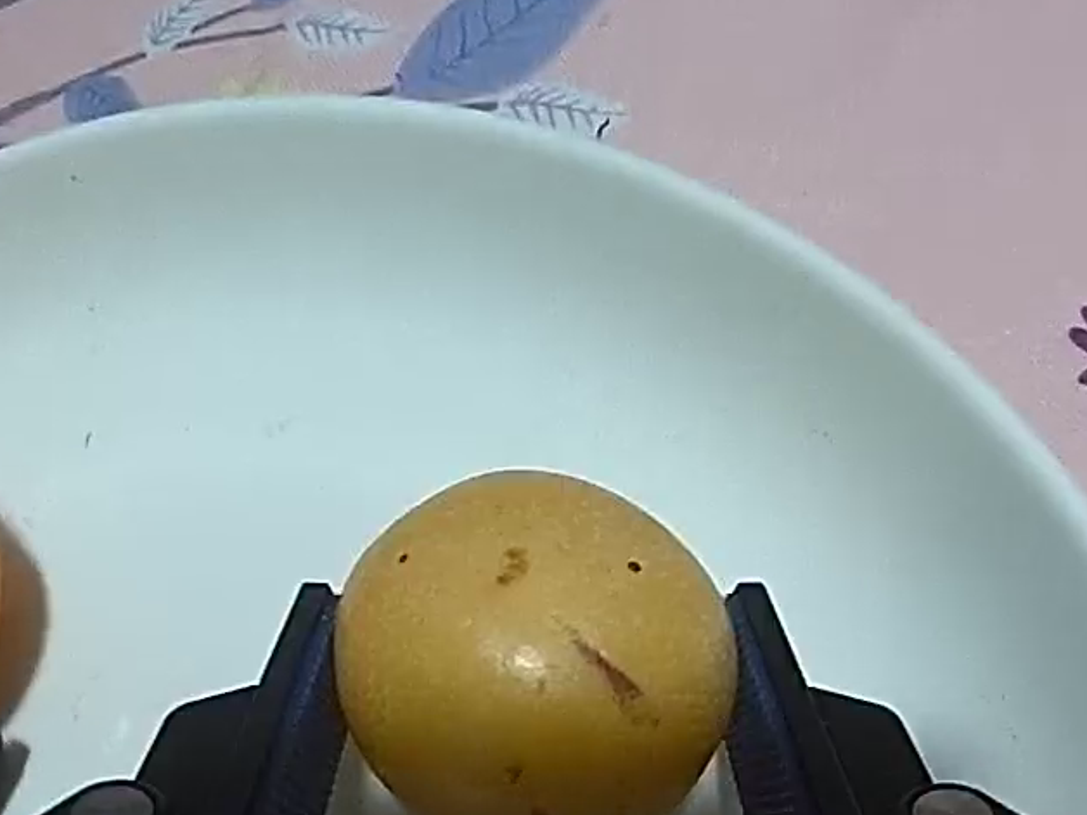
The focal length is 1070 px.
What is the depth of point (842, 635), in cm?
12.7
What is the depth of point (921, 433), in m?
0.122
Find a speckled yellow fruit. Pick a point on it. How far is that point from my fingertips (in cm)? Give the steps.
Where the fingertips would meet: pixel (550, 638), depth ≈ 12.9 cm
Speckled yellow fruit: pixel (532, 661), depth ≈ 9.6 cm
Forward = object depth − fingertip depth = 9.6 − 12.9 = -3.3 cm
Right of the fingertips ≈ -0.2 cm
Down from the fingertips ≈ -0.7 cm
Straight-line distance = √(forward² + right² + down²) = √((-3.3)² + (-0.2)² + (-0.7)²) = 3.4 cm
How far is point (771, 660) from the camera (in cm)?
10.3
